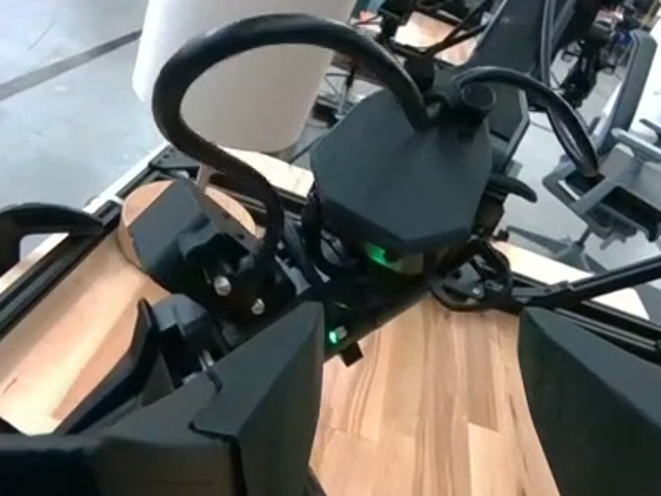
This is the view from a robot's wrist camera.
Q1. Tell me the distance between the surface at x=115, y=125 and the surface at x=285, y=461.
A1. about 264.4 centimeters

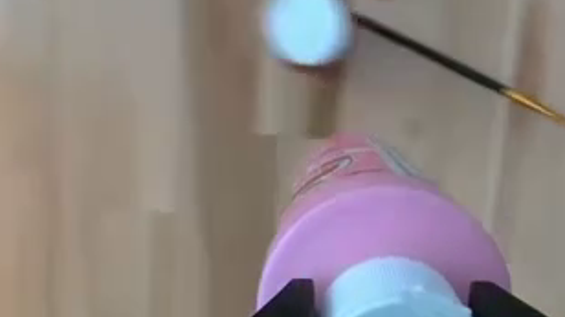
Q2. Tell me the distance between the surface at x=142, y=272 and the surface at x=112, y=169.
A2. about 6.0 centimeters

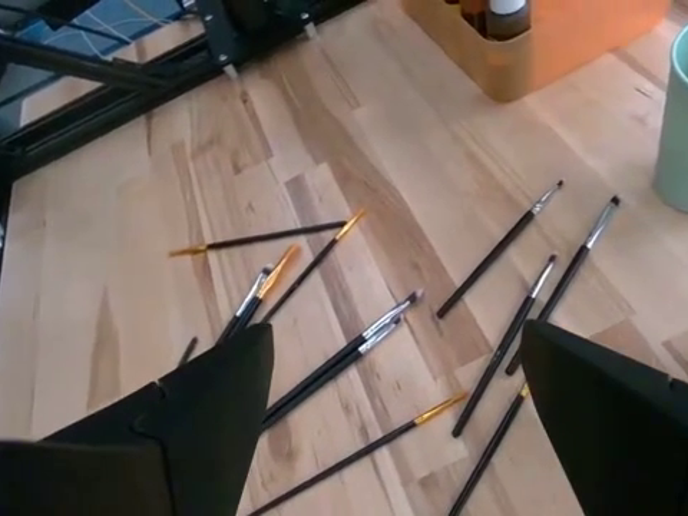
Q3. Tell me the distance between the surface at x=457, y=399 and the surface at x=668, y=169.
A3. about 20.1 centimeters

